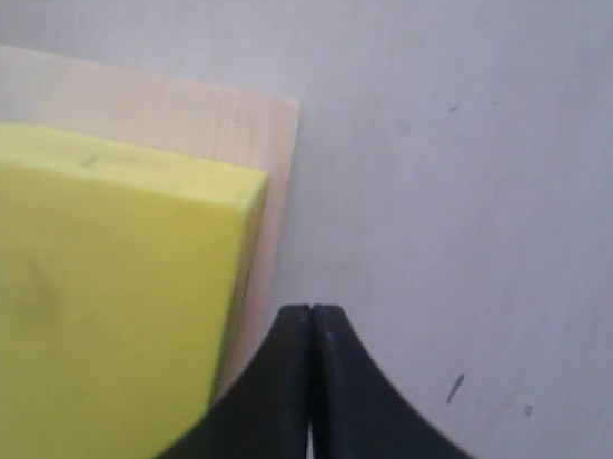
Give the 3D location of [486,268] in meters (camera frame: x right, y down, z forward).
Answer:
(0.072, 0.016, 0.222)

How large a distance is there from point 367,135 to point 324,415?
141 millimetres

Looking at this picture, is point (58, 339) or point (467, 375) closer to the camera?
point (58, 339)

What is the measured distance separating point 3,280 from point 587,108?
0.208 metres

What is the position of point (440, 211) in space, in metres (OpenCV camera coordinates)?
(0.053, -0.007, 0.217)

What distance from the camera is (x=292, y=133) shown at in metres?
0.133

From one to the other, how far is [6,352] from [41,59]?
0.078 m

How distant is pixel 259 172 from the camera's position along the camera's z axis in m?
0.126

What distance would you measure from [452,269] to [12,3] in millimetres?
195

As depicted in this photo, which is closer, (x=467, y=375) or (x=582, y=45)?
(x=582, y=45)

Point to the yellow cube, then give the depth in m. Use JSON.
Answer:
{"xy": [80, 291], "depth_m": 0.078}

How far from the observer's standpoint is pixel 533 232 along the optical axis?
0.719 ft

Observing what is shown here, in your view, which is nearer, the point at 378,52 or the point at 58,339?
the point at 58,339

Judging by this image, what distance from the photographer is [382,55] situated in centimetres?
20.5

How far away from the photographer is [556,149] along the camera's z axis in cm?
21.3

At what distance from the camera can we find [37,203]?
7.5 centimetres

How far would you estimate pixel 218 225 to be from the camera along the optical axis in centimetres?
7.7

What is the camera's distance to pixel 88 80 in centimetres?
12.9
